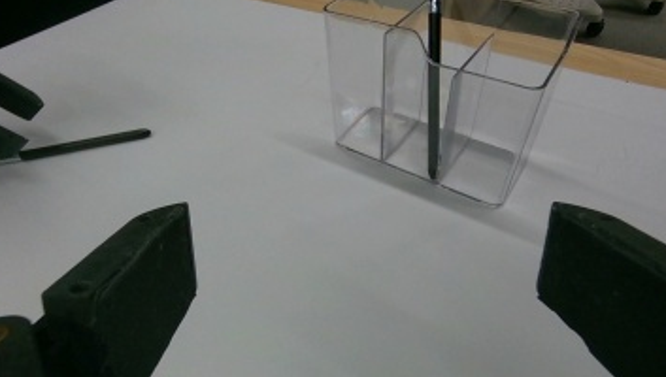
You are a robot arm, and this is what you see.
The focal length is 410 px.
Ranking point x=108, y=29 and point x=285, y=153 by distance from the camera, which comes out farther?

point x=108, y=29

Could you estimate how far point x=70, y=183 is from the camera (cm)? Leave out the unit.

29.7

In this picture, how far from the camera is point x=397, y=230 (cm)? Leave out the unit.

24.7

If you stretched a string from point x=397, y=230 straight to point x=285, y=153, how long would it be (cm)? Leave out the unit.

10.7

